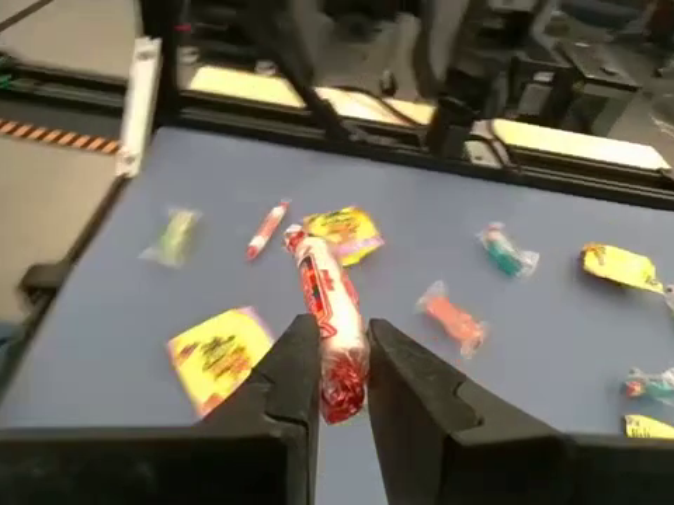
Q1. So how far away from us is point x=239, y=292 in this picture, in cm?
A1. Roughly 39.4 centimeters.

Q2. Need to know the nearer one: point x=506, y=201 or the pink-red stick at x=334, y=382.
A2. the pink-red stick at x=334, y=382

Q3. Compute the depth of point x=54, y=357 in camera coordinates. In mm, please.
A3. I'd estimate 318 millimeters.

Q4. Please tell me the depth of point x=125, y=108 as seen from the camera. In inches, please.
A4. About 21.1 inches.

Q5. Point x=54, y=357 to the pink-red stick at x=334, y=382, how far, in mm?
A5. About 307 millimeters, straight-line.

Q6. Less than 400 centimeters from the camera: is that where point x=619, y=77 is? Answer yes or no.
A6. yes

